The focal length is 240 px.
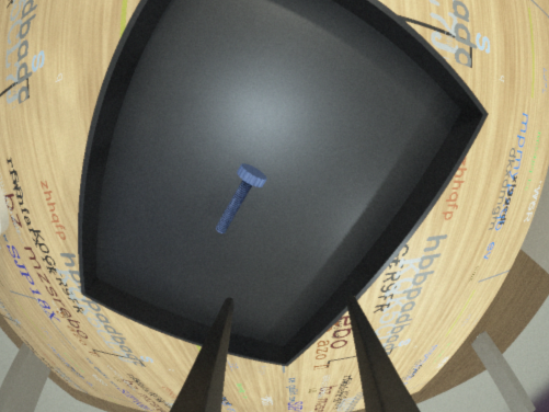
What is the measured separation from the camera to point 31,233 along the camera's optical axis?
0.580 feet

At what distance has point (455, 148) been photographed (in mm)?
140

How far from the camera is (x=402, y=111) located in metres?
0.14

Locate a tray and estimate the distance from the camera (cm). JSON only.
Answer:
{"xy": [278, 110], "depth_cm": 14.5}

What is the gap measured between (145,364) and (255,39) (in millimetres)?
430

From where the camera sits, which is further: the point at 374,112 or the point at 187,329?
the point at 187,329

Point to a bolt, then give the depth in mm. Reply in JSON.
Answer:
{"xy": [250, 178], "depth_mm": 143}

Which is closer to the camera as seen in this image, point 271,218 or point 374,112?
point 374,112

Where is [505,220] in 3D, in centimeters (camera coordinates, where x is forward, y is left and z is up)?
(19.7, -28.7, -1.6)

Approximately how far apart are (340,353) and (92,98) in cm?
38.9

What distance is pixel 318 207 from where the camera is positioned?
17.5 centimetres

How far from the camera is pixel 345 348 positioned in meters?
0.27

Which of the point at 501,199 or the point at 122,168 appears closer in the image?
the point at 122,168

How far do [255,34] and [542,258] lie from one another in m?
1.86

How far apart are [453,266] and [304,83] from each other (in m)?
0.26

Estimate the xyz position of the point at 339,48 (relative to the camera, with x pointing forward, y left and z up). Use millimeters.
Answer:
(127, -40, 102)

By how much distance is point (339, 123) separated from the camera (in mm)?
149

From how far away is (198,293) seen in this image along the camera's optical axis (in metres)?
0.21

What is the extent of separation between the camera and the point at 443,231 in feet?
0.64
